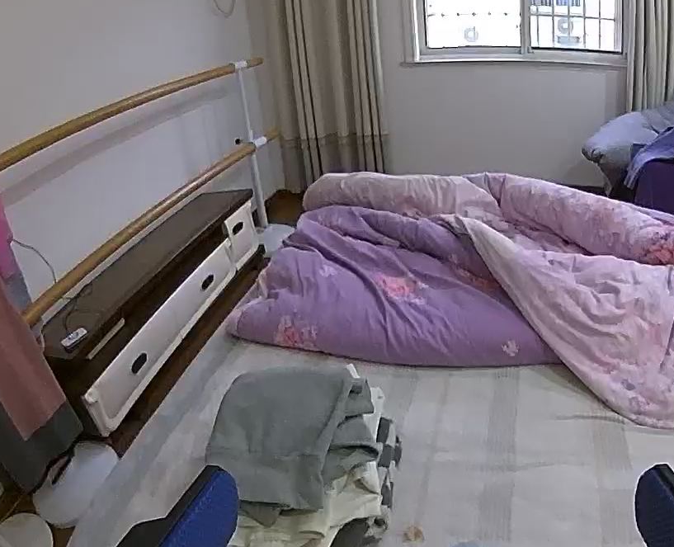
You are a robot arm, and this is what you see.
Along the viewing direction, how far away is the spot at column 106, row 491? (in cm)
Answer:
90 cm
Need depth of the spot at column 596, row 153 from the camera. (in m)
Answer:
2.47 m
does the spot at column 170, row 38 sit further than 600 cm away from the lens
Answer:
Nope
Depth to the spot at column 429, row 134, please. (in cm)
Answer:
332 cm
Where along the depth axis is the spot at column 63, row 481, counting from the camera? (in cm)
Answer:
148 cm
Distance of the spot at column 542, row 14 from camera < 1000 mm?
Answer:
Nope
